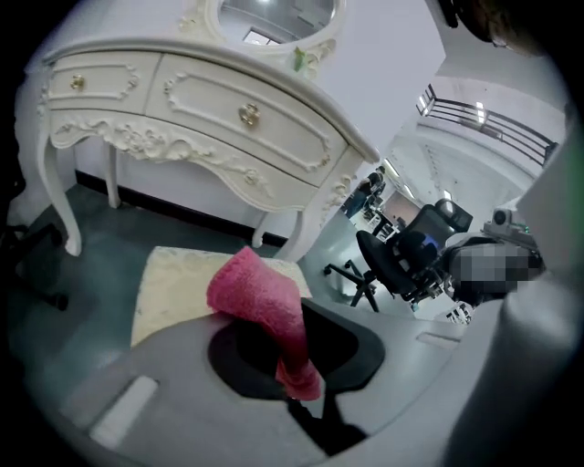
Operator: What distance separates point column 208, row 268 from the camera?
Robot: The depth of point column 208, row 268 is 0.231 metres.
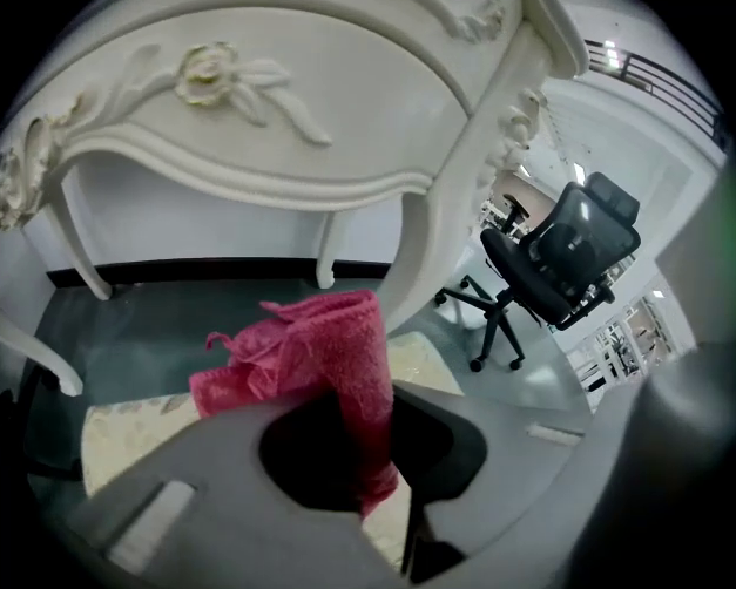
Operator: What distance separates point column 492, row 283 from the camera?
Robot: The depth of point column 492, row 283 is 1.429 metres.
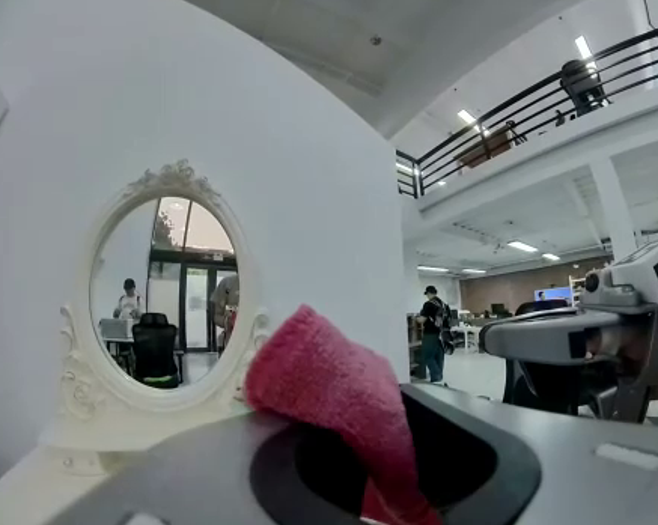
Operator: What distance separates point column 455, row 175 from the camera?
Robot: The depth of point column 455, row 175 is 3.100 metres.
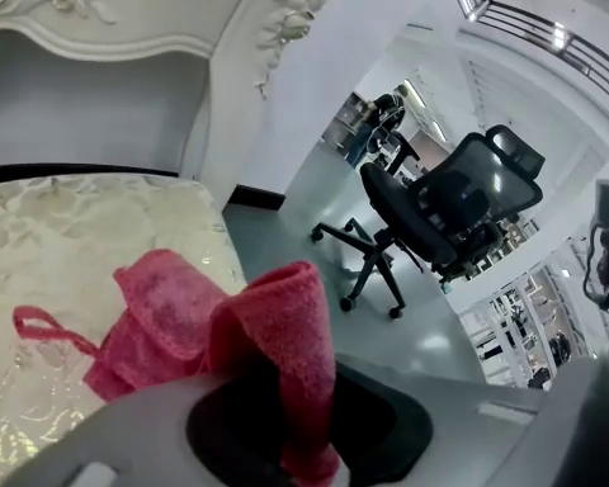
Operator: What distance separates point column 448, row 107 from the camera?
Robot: The depth of point column 448, row 107 is 3.616 metres.
